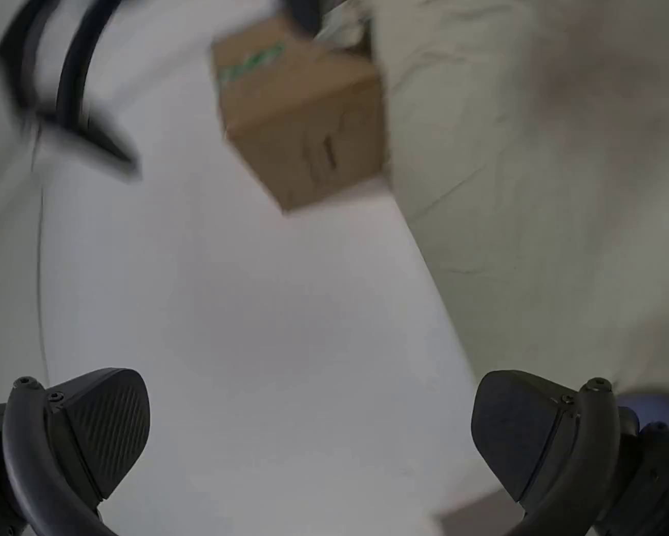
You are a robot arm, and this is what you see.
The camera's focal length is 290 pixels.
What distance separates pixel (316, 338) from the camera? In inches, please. That's 46.9 in.
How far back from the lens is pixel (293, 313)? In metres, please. I'd estimate 1.223 m.
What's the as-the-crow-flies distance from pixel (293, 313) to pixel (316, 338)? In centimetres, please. It's about 14.5 cm.
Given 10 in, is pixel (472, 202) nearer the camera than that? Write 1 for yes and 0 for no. 0
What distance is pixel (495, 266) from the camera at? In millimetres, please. Looks like 557 mm.
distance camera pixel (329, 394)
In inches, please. The depth is 45.0 in.
